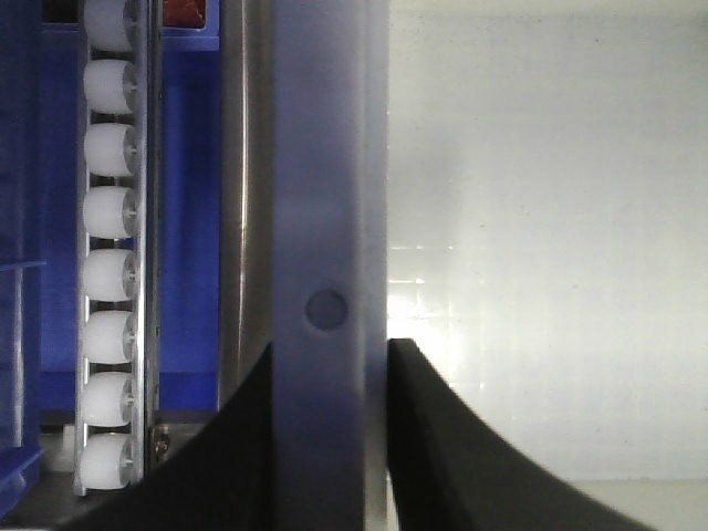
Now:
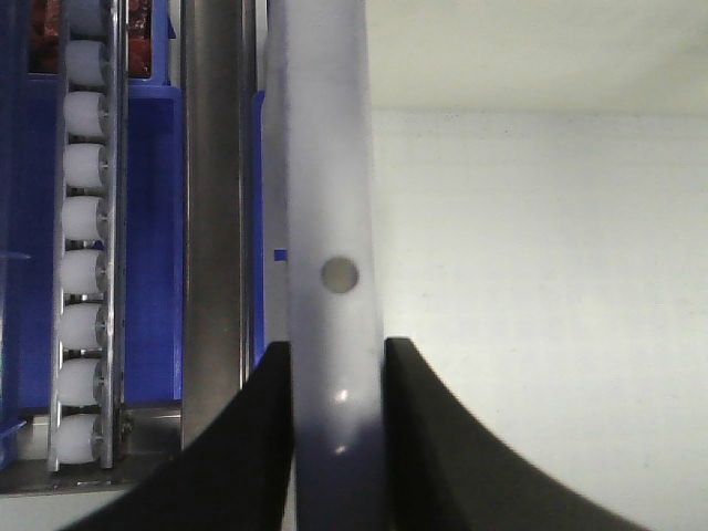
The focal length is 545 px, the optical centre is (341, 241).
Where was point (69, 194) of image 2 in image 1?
[93, 183]
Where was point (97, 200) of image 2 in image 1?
[125, 192]
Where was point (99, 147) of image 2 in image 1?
[125, 128]
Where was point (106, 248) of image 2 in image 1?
[136, 248]
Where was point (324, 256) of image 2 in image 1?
moved
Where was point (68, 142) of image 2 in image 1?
[90, 122]
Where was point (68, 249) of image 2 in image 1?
[93, 248]
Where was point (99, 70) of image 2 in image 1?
[124, 32]
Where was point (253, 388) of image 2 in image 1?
on the gripper
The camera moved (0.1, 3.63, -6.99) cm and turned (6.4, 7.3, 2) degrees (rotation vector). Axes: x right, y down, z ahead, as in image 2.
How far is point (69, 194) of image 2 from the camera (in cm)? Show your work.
In image 1: (93, 183)
Lens distortion: small
With the camera's turn undone = (93, 183) rotated by (-6.4, -7.3, -2) degrees = (4, 253)
Shift in x = 4 - 69 = -65 px
Pixels from centre = 4 - 341 = -337 px
Depth = (focal length * move right - pixels from centre * move ahead) / shift = (545 * 0.1 - (-337) * (-6.99)) / (-65) = (54.5 - 2355.63) / (-65) = -2301.13 / (-65) = 35.4 cm
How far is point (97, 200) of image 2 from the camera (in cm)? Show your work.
In image 1: (125, 192)
Lens distortion: small
With the camera's turn undone = (125, 192) rotated by (-6.4, -7.3, -2) degrees = (40, 261)
Shift in y = 261 - 200 = 61 px
Pixels from centre = 261 - 241 = 20 px
Depth = (focal length * move down - pixels from centre * move ahead) / shift = (545 * 3.63 - 20 * (-6.99)) / 61 = (1978.35 - (-139.8)) / 61 = 2118.15 / 61 = 34.7 cm
